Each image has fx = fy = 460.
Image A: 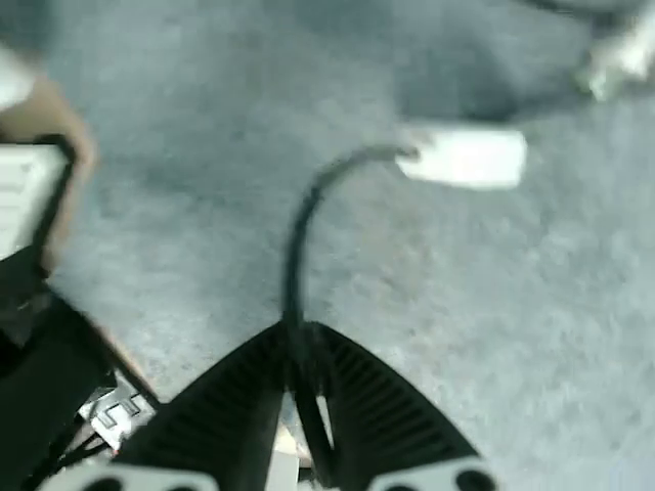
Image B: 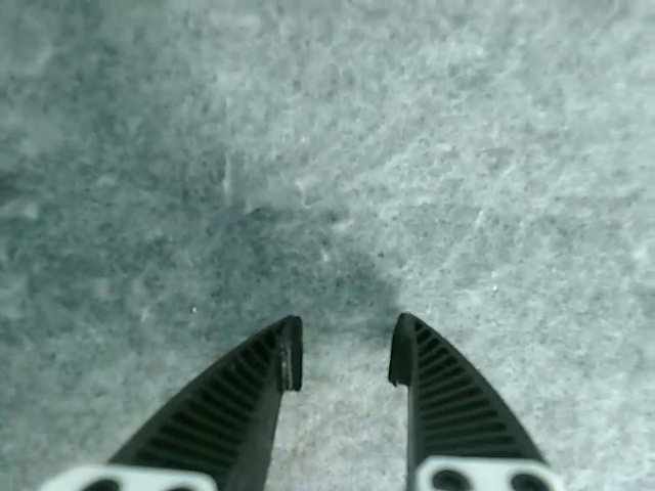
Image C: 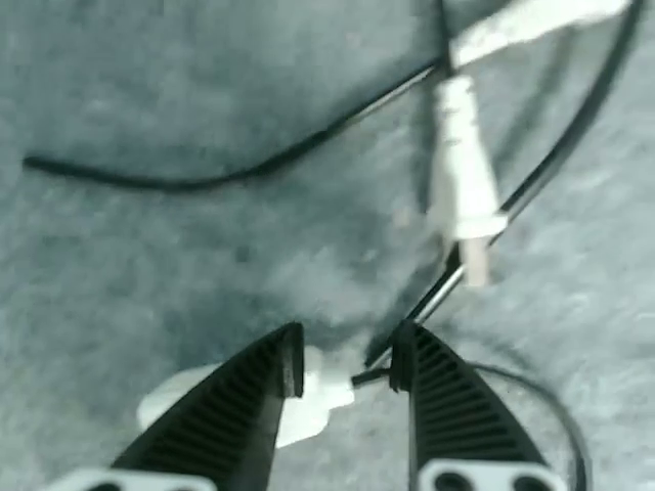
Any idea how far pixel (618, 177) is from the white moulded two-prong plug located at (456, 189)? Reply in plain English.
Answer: The distance is about 4.8 centimeters.
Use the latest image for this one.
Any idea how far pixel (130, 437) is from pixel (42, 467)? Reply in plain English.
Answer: 3.7 centimeters or so.
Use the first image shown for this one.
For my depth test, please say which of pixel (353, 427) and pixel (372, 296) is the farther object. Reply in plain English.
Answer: Looks like pixel (372, 296).
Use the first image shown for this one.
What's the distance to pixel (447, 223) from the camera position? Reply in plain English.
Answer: Close to 21.9 centimeters.
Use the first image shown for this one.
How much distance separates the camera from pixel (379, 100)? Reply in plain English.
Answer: Somewhere near 20.1 centimeters.
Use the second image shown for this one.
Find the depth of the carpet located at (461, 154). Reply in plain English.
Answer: Looks like 12.8 centimeters.
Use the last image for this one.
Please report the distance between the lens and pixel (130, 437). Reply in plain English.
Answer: 15.7 centimeters.
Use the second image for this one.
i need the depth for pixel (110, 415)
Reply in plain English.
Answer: It's roughly 13.6 centimeters from the lens.
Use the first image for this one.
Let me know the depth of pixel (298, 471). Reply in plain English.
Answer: 26.9 centimeters from the camera.
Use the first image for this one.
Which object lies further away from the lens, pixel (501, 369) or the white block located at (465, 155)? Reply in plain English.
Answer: pixel (501, 369)
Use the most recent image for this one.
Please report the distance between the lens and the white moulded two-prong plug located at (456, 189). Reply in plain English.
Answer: Looks like 12.2 centimeters.
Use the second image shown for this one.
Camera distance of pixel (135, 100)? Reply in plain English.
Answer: About 12.9 centimeters.
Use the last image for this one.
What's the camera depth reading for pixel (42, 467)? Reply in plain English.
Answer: It's 16.2 centimeters away.
